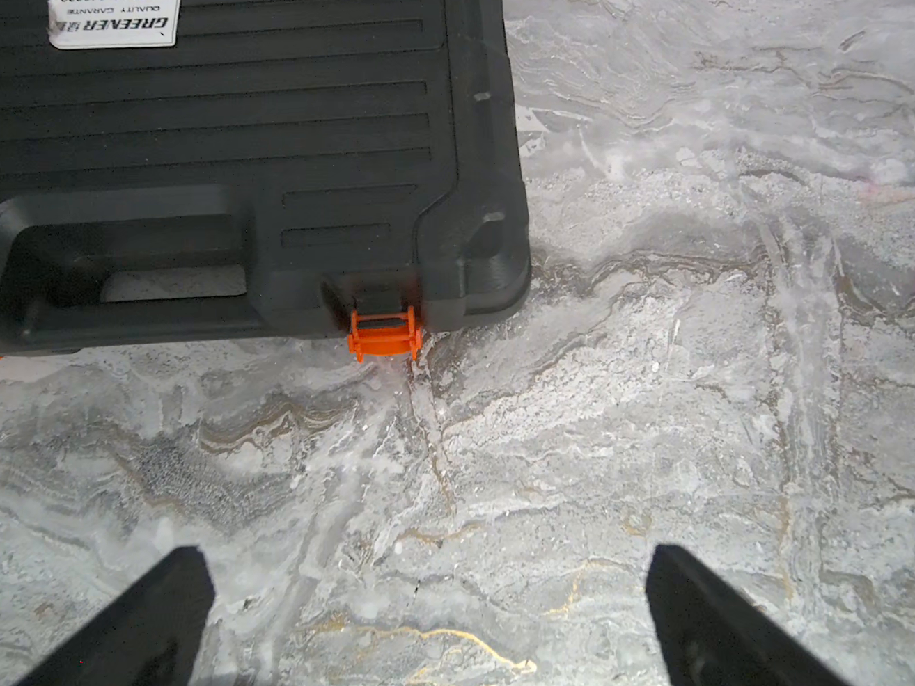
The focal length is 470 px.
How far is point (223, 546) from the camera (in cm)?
24.2
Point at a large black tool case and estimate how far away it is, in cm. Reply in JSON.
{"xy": [293, 154], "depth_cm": 20.9}
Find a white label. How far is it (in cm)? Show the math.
Pixel: (102, 12)
Edge pixels: (49, 15), (178, 11)
Apparent size = √((178 - 49)² + (15 - 11)²) = 129 px
True size ≈ 6.6 cm
Depth = focal length · true size / apparent size = 470 · 6.6 / 129 = 24.0 cm
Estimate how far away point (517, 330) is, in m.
0.266
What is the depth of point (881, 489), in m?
0.241
